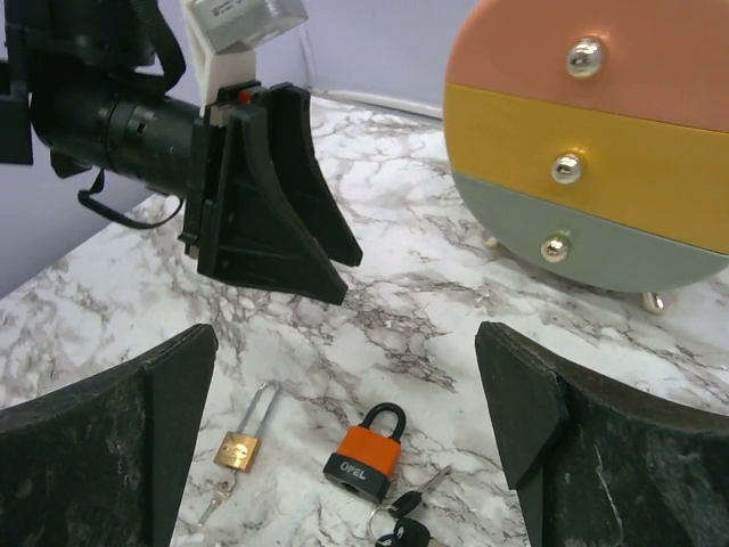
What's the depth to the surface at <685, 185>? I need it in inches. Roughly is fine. About 10 in.
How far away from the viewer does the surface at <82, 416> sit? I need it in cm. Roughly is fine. About 8 cm.
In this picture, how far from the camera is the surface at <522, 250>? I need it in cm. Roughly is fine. About 40 cm.
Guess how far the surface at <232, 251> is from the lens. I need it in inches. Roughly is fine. About 10 in.
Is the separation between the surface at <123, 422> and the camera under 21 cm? Yep.
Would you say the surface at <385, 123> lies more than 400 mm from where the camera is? Yep.
